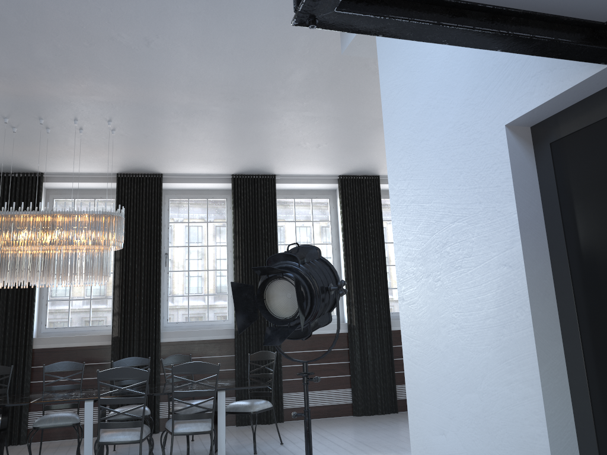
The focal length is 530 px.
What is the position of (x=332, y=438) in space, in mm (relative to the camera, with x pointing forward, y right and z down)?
(5711, 319, 2520)

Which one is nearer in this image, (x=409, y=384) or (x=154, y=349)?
(x=409, y=384)

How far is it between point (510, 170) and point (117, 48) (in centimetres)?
314

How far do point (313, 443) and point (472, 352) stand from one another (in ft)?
12.9

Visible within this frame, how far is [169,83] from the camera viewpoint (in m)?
4.55

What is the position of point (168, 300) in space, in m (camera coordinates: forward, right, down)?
(7.19, -1.86, 1.28)

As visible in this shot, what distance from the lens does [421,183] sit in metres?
2.52

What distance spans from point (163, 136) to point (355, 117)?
2.11 metres

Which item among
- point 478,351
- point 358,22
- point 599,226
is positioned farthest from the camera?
point 478,351

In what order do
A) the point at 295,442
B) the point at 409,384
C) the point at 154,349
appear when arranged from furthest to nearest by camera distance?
the point at 154,349, the point at 295,442, the point at 409,384

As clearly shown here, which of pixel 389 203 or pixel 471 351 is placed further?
pixel 389 203

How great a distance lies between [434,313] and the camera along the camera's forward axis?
2384 mm

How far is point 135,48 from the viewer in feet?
13.0

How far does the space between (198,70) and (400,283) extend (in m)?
2.62

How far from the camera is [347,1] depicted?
1.23 metres

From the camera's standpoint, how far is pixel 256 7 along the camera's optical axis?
3523 millimetres

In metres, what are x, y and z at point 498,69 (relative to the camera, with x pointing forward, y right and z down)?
(1.99, 0.74, -0.52)

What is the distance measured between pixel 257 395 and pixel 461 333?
4010 mm

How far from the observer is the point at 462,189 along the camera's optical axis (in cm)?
220

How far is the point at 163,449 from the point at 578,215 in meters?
4.19

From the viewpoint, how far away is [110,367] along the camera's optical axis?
6500 millimetres

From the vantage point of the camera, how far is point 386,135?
9.50ft
